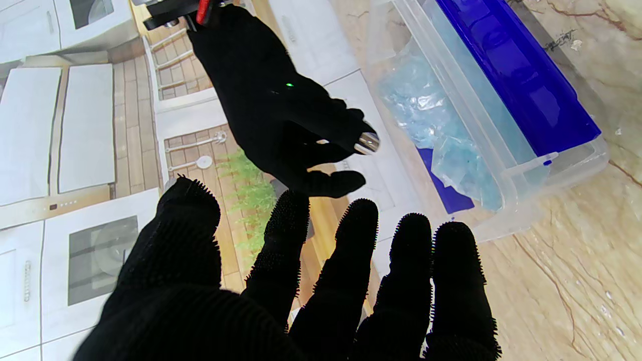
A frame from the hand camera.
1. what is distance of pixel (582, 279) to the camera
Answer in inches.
around 7.8 in
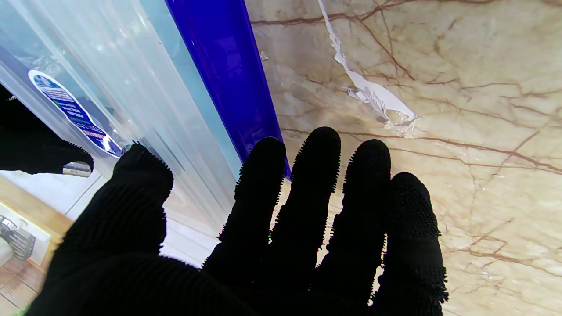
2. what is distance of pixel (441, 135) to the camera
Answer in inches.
around 4.5 in
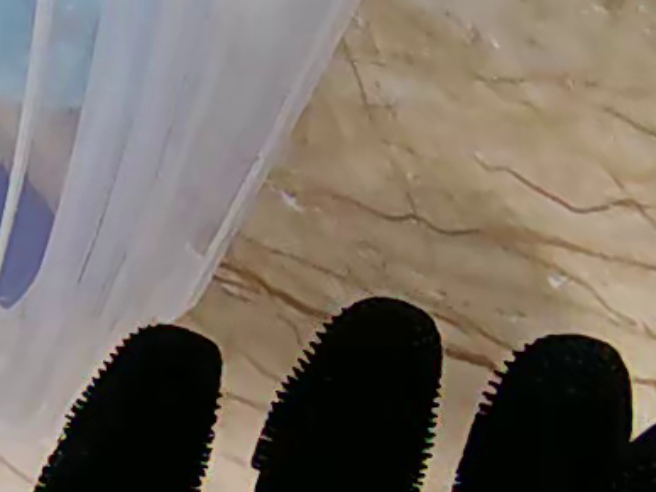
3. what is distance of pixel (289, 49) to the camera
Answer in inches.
around 7.1 in
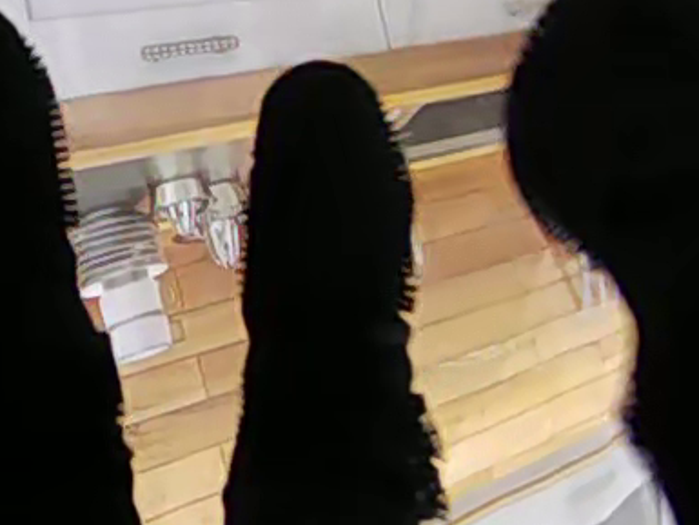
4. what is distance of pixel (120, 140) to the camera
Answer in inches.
around 23.9 in
